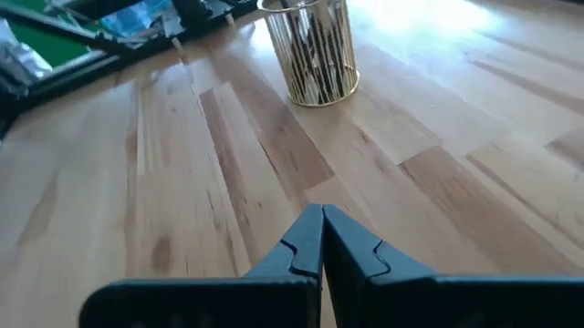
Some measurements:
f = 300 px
(1) How far apart are the surface at (99, 108) and the surface at (337, 107) in real space, point to point? Answer in m.
Solution: 0.375 metres
(2) Find the cup. Give the pixel, then the depth in m.
Solution: (311, 50), 0.266 metres
